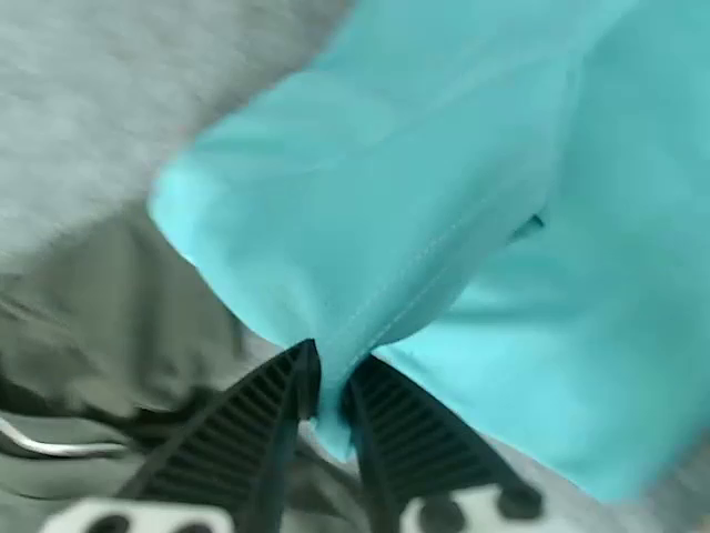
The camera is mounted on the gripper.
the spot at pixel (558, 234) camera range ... 21.1 centimeters
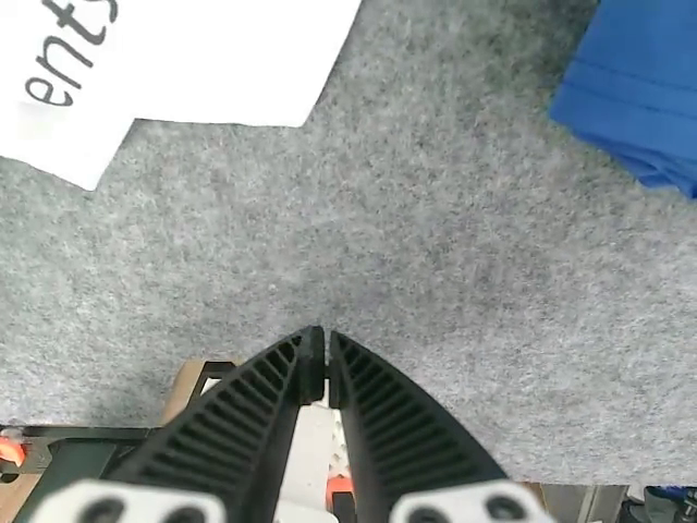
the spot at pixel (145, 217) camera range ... 19.8 centimeters
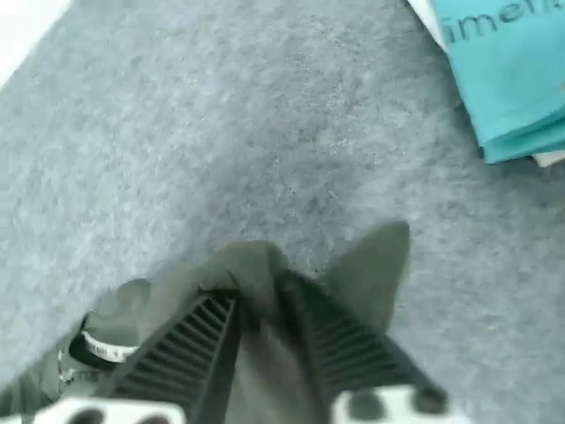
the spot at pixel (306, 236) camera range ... 26.2 centimeters
